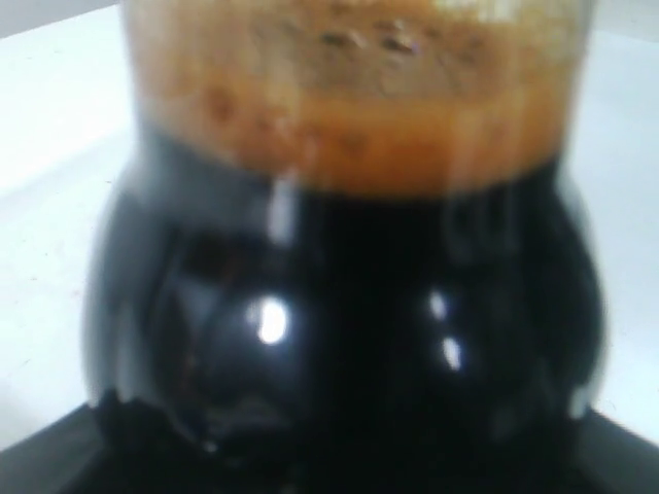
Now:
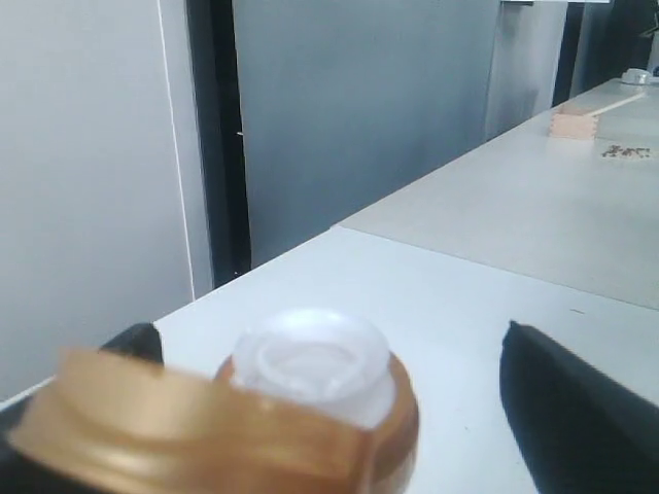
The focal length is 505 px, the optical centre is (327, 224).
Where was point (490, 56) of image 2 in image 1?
out of view
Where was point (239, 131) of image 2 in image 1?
out of view
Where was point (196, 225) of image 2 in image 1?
out of view
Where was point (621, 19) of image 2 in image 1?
out of view
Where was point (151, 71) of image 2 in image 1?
out of view
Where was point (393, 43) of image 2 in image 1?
out of view
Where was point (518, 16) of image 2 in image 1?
out of view
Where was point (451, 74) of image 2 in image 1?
out of view
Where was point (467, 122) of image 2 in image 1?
out of view
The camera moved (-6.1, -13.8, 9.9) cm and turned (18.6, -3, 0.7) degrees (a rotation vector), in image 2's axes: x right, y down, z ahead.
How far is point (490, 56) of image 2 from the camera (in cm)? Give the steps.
Same point in image 1: out of view, so can't triangulate
Depth by eye ≈ 202.7 cm
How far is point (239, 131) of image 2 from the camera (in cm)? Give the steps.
Same point in image 1: out of view, so can't triangulate
Depth by eye ≈ 96.0 cm
